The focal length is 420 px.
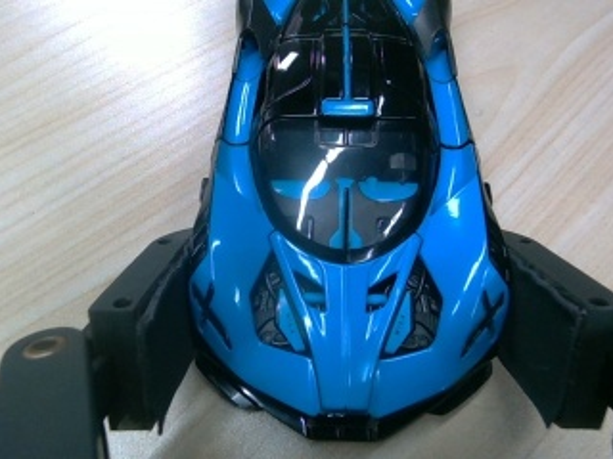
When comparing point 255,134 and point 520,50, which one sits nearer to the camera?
point 255,134

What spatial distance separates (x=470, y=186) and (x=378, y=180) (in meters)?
0.02

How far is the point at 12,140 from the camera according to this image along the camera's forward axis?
0.13 meters

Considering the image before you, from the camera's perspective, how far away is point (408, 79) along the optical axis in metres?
0.09

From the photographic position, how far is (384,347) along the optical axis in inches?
2.80

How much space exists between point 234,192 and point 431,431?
68 millimetres

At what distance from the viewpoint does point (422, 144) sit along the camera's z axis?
8.4 centimetres

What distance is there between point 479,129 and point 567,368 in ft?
0.30

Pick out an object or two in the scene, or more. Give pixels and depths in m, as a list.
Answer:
- car [343,173]: 0.082 m

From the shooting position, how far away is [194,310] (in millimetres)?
76

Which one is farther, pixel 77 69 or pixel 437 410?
pixel 77 69

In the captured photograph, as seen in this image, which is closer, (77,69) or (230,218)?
(230,218)

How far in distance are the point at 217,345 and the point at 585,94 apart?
0.488 ft

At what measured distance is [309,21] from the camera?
92 mm

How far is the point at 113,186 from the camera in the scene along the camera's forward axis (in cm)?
12.5

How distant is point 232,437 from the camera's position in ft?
0.30

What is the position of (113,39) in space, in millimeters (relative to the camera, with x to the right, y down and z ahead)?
(-74, -73, 158)

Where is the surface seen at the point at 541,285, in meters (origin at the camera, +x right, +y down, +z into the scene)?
(0.039, 0.009, 0.070)
